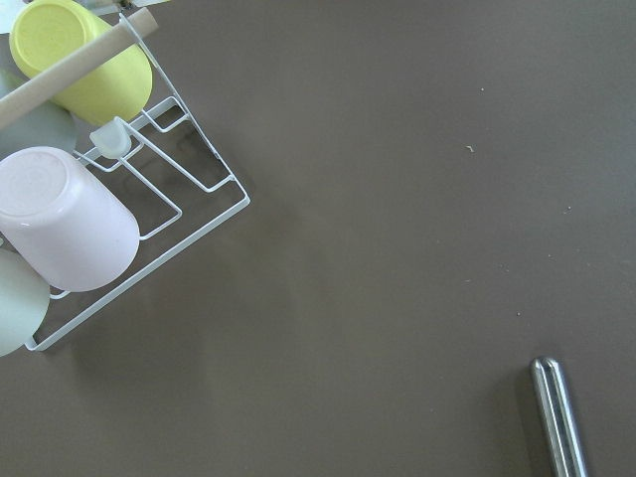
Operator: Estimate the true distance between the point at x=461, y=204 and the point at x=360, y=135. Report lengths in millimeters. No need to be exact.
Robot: 114 millimeters.
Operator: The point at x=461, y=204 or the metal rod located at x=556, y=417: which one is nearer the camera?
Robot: The metal rod located at x=556, y=417.
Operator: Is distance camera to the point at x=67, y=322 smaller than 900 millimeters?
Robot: Yes.
